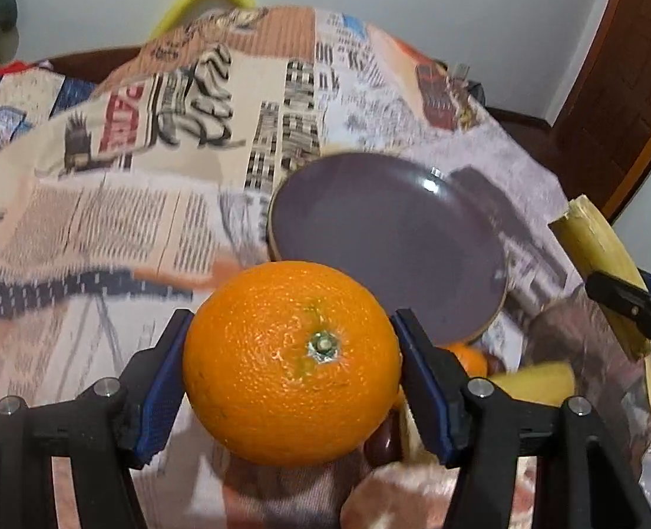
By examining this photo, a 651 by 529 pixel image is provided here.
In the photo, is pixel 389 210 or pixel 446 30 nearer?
pixel 389 210

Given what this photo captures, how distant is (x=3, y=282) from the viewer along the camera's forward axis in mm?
196

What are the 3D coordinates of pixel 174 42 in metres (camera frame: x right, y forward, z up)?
(-0.265, 0.513, 0.390)

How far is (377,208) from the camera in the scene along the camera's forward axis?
30.0cm

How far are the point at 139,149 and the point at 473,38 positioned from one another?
1.824m

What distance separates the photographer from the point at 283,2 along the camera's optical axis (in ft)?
3.839

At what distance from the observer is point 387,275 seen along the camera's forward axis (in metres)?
0.263

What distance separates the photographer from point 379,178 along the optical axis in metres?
0.318

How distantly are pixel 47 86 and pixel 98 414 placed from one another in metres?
0.919

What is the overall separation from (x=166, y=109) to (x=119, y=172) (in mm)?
152

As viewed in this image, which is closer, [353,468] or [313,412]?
[313,412]

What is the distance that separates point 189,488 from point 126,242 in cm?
16.3

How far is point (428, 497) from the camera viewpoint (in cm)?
14.6

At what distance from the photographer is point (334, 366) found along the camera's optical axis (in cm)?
8.7

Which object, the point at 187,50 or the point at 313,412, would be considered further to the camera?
the point at 187,50

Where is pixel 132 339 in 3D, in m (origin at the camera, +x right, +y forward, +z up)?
(-0.106, 0.180, -0.045)

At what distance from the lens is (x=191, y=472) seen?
0.149 meters

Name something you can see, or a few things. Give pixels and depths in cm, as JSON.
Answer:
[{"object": "large orange", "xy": [292, 362], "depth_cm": 8.5}, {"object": "bedspread", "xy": [59, 226], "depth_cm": 22.7}]
